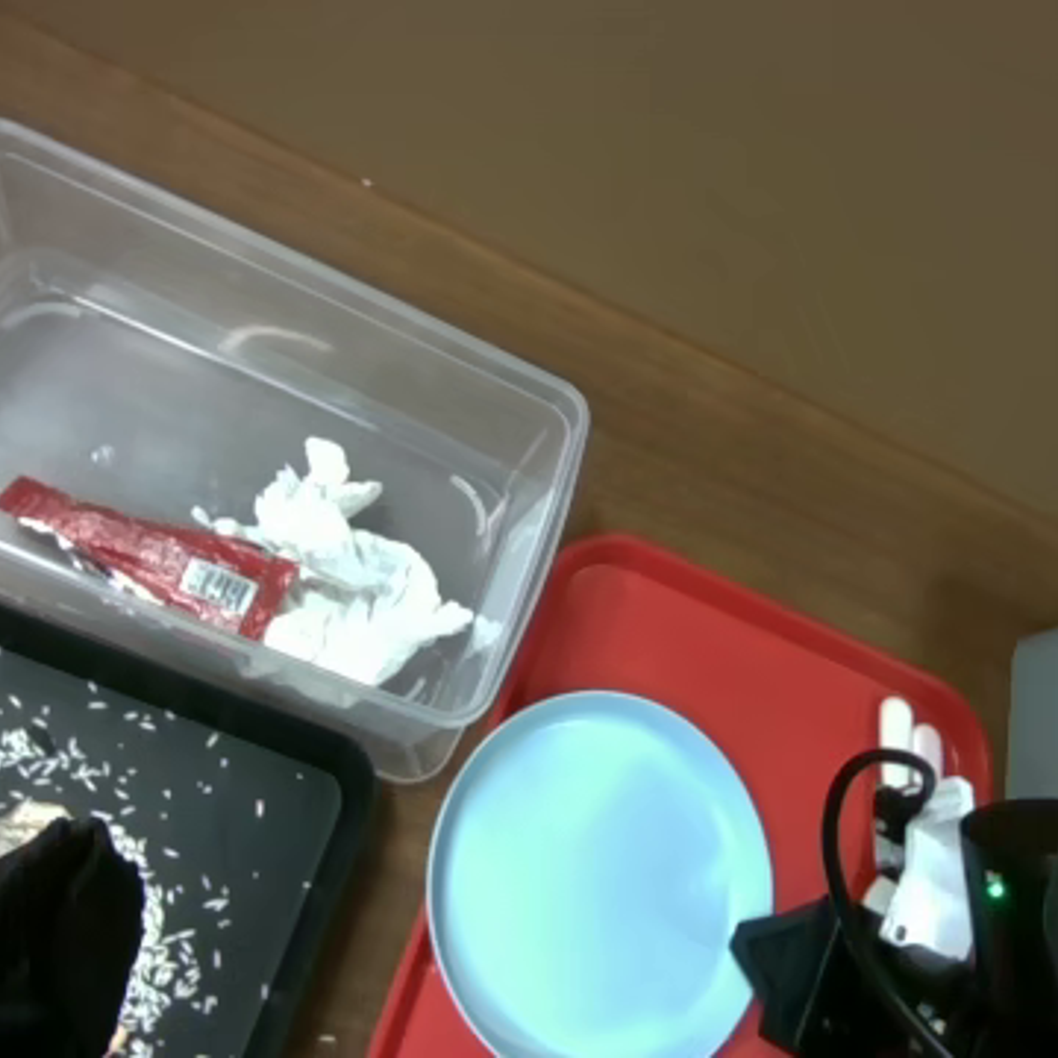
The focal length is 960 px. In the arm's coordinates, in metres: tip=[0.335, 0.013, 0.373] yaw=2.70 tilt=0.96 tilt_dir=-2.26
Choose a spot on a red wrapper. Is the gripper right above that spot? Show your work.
Red wrapper: at (204, 571)
Spot straight below the gripper: (298, 970)
Offset right in the image ≈ -0.068 m
Offset up in the image ≈ 0.168 m
Image right, in the arm's axes = (cos(yaw), sin(yaw)) = (cos(2.70), sin(2.70)) = (-0.904, 0.427)
Image up, in the arm's axes = (-sin(yaw), cos(yaw)) = (-0.427, -0.904)
Move = offset right × image right + offset up × image up = -0.068 × (-0.904, 0.427) + 0.168 × (-0.427, -0.904) = (-0.010, -0.181) m
Goal = tip + move = (0.335, 0.013) + (-0.010, -0.181) = (0.325, -0.168) m
Distance to move = √((-0.010)² + (-0.181)²) = 0.181 m
Lined up (within 0.02 m)? 0.181 ≥ 0.02, so no
